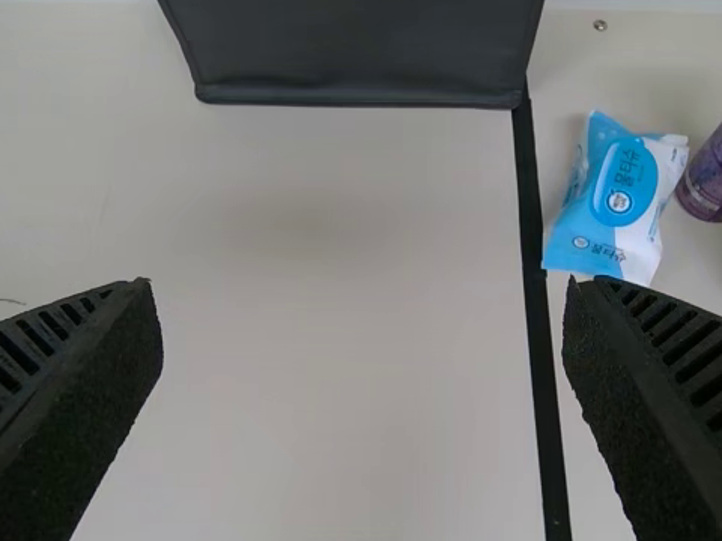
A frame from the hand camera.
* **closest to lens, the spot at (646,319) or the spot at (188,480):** spot at (646,319)
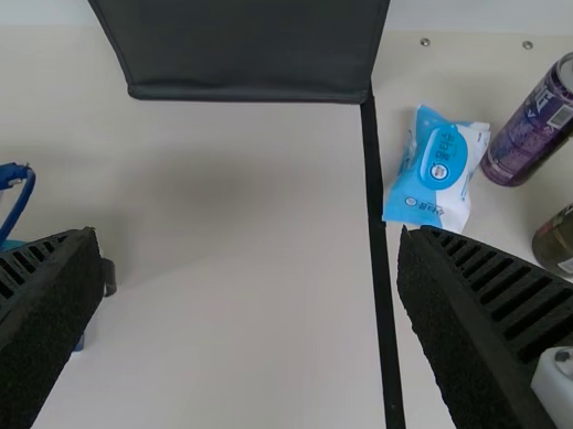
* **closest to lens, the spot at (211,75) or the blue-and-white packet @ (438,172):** blue-and-white packet @ (438,172)
